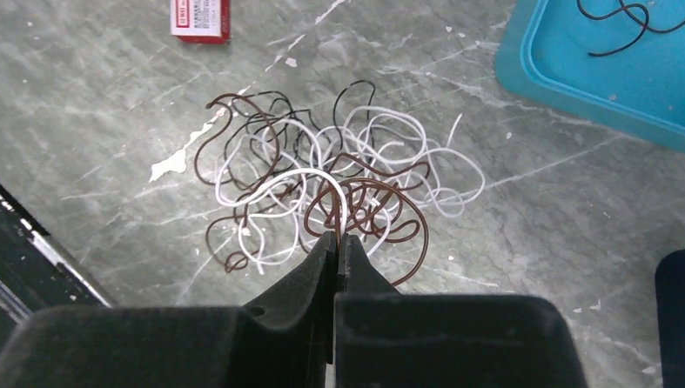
the small red-and-white box at (200, 12) / the surface at (36, 334) distance	29.1 centimeters
depth at the small red-and-white box at (200, 12)	27.5 centimeters
camera-to-surface at (316, 45) distance	28.9 centimeters
